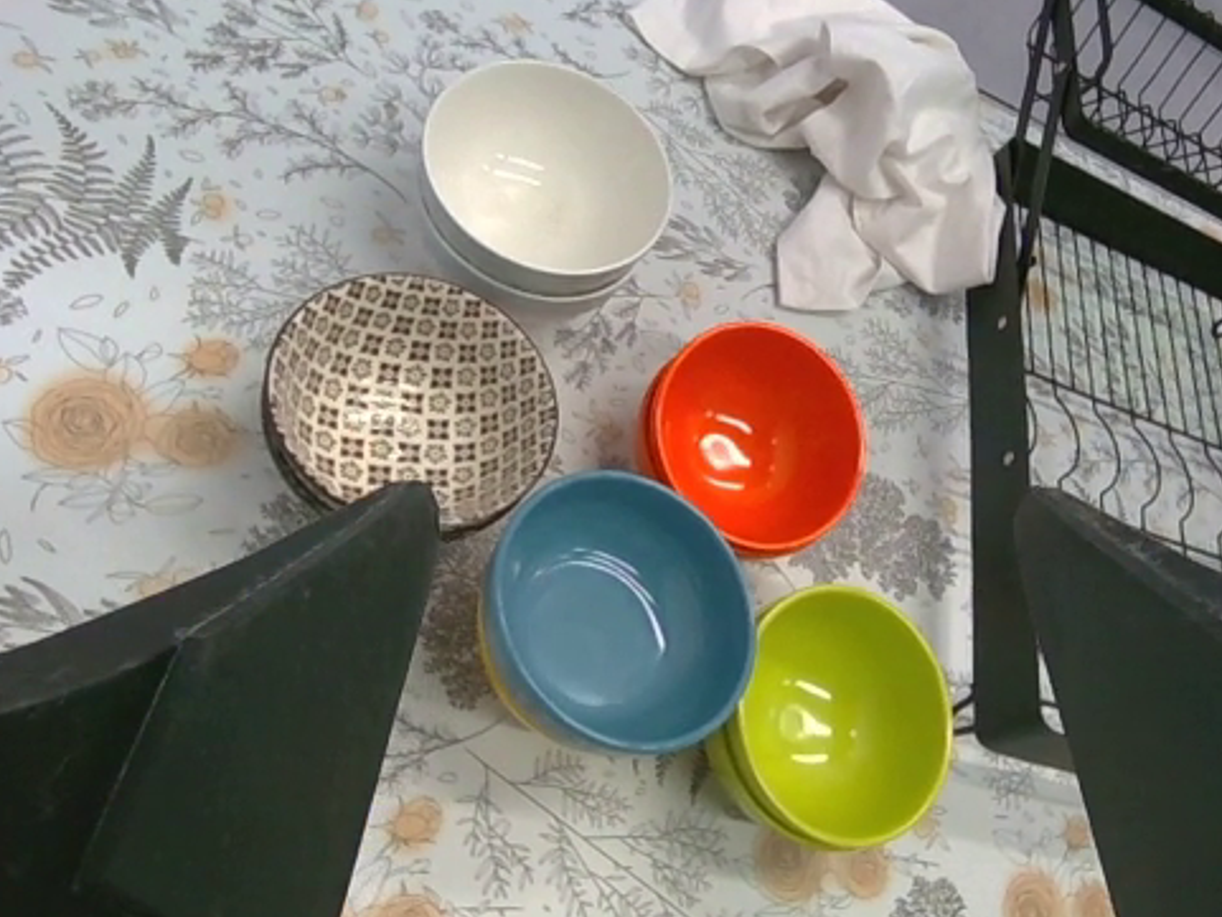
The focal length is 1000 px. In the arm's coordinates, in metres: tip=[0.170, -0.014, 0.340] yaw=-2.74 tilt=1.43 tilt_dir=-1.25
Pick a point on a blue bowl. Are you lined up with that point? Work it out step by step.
Blue bowl: pixel (616, 600)
Spot straight below the gripper: (348, 791)
Error right in the image ≈ 0.090 m
Error up in the image ≈ 0.078 m
Image right, in the arm's axes = (cos(yaw), sin(yaw)) = (cos(-2.74), sin(-2.74)) = (-0.920, -0.391)
Image up, in the arm's axes = (-sin(yaw), cos(yaw)) = (0.391, -0.920)
Move = error right × image right + error up × image up = 0.090 × (-0.920, -0.391) + 0.078 × (0.391, -0.920) = (-0.052, -0.107) m
Goal = tip + move = (0.170, -0.014) + (-0.052, -0.107) = (0.118, -0.121) m
Length of the move = √((-0.052)² + (-0.107)²) = 0.119 m
Lined up (within 0.02 m)? 0.119 ≥ 0.02, so no
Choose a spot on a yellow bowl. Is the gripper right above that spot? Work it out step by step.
Yellow bowl: pixel (842, 722)
Spot straight below the gripper: (348, 791)
Error right in the image ≈ 0.212 m
Error up in the image ≈ 0.041 m
Image right, in the arm's axes = (cos(yaw), sin(yaw)) = (cos(-2.74), sin(-2.74)) = (-0.920, -0.391)
Image up, in the arm's axes = (-sin(yaw), cos(yaw)) = (0.391, -0.920)
Move = error right × image right + error up × image up = 0.212 × (-0.920, -0.391) + 0.041 × (0.391, -0.920) = (-0.179, -0.121) m
Goal = tip + move = (0.170, -0.014) + (-0.179, -0.121) = (-0.009, -0.135) m
Length of the move = √((-0.179)² + (-0.121)²) = 0.216 m
Lined up (within 0.02 m)? 0.216 ≥ 0.02, so no
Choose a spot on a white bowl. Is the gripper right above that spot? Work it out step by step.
White bowl: pixel (547, 174)
Spot straight below the gripper: (348, 791)
Error right in the image ≈ 0.026 m
Error up in the image ≈ 0.265 m
Image right, in the arm's axes = (cos(yaw), sin(yaw)) = (cos(-2.74), sin(-2.74)) = (-0.920, -0.391)
Image up, in the arm's axes = (-sin(yaw), cos(yaw)) = (0.391, -0.920)
Move = error right × image right + error up × image up = 0.026 × (-0.920, -0.391) + 0.265 × (0.391, -0.920) = (0.080, -0.254) m
Goal = tip + move = (0.170, -0.014) + (0.080, -0.254) = (0.250, -0.268) m
Length of the move = √(0.080² + (-0.254)²) = 0.266 m
Lined up (within 0.02 m)? 0.266 ≥ 0.02, so no
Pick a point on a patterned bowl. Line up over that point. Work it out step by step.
Patterned bowl: pixel (395, 379)
Spot straight below the gripper: (348, 791)
Error right in the image ≈ -0.017 m, after correcting for the viewing angle (in raw pixels, the point is right of the landing spot)
Error up in the image ≈ 0.169 m
Image right, in the arm's axes = (cos(yaw), sin(yaw)) = (cos(-2.74), sin(-2.74)) = (-0.920, -0.391)
Image up, in the arm's axes = (-sin(yaw), cos(yaw)) = (0.391, -0.920)
Move = error right × image right + error up × image up = -0.017 × (-0.920, -0.391) + 0.169 × (0.391, -0.920) = (0.082, -0.149) m
Goal = tip + move = (0.170, -0.014) + (0.082, -0.149) = (0.252, -0.163) m
Length of the move = √(0.082² + (-0.149)²) = 0.170 m
Lined up already (within 0.02 m)? 0.170 ≥ 0.02, so no
